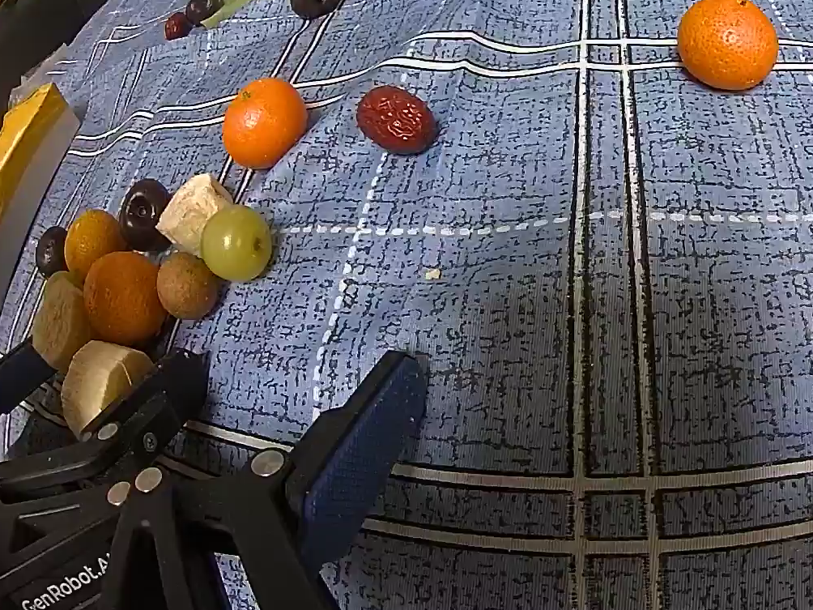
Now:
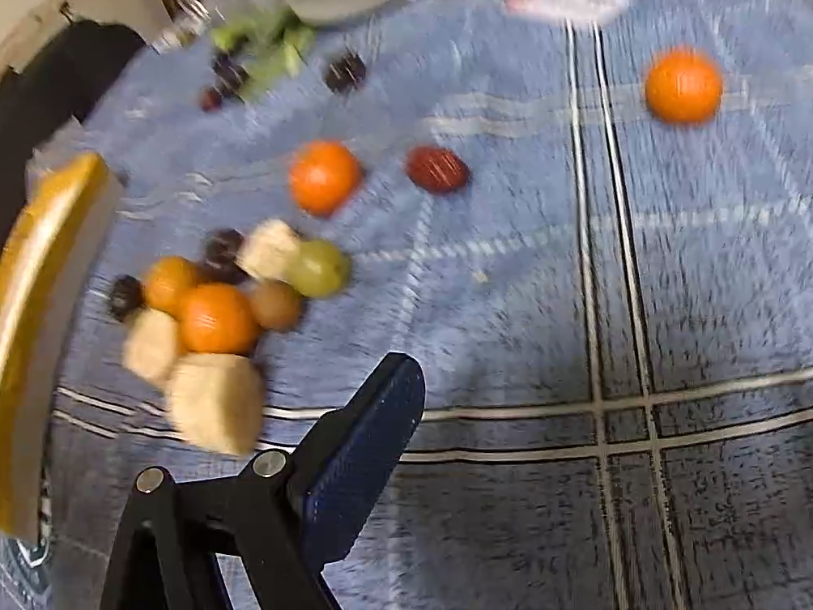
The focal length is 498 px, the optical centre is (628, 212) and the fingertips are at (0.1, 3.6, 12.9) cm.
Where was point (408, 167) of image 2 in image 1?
[360, 114]
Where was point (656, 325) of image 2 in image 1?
[669, 372]
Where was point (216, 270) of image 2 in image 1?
[134, 233]
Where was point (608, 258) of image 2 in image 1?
[610, 266]
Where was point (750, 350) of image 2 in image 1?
[795, 420]
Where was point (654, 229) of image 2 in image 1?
[677, 230]
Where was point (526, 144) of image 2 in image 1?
[517, 99]
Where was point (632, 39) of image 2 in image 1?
out of view
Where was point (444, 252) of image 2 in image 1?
[392, 234]
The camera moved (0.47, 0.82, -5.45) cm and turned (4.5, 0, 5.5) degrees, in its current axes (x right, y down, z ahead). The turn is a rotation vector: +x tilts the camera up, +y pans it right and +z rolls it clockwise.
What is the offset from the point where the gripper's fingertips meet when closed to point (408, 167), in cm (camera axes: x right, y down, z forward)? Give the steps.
Match in image 1: (360, 114)
Lens distortion: too large to triangulate
Depth by eye ≈ 20.6 cm
Right of the camera ≈ -9.8 cm
Down from the camera ≈ -2.0 cm
From the fingertips = (right, down, depth) − fingertips = (-9.8, -2.0, 20.6) − (0.1, 3.6, 12.9) = (-9.9, -5.6, 7.7) cm
Between the fingers? no
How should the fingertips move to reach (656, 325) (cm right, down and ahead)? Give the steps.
Match in image 1: (669, 372)
Lens distortion: small
Corrected for the turn = (669, 372) rotated by (-4.5, 0, -5.5) degrees = (688, 411)
Disparity in y = 411 − 325 = 86 px
Pixels from centre = 411 − 212 = 199 px
Depth = (focal length × move down − pixels from centre × move ahead) ÷ disparity = (498 × 0.82 − 199 × (-5.45)) ÷ 86 = (408.36 − (-1084.55)) ÷ 86 = 1492.91 ÷ 86 = 17.4 cm
Right of the camera = (x − centre x) × depth ÷ focal length = (656 − 628) × 17.4 ÷ 498 = 1.0 cm
Down from the camera = (y − centre y) × depth ÷ focal length = (325 − 212) × 17.4 ÷ 498 = 3.9 cm
From the fingertips = (right, down, depth) − fingertips = (1.0, 3.9, 17.4) − (0.1, 3.6, 12.9) = (0.9, 0.3, 4.5) cm
Between the fingers? no
